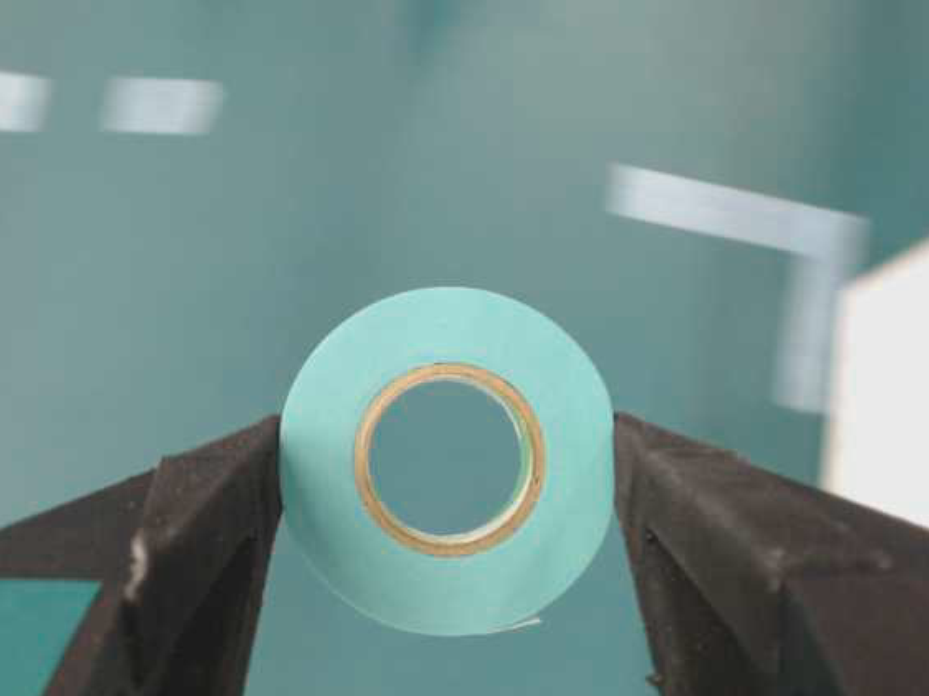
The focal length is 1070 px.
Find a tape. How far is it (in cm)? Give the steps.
Location: (476, 581)
Opposite edges: (447, 289), (447, 634)
Size in pixels = 634 - 289 = 345 px
True size ≈ 5.4 cm
Distance from the camera = focal length * true size / size in pixels = 1070 * 5.4 / 345 = 16.7 cm
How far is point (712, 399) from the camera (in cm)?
36.5
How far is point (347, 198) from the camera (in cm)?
35.0
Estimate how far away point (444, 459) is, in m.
0.35
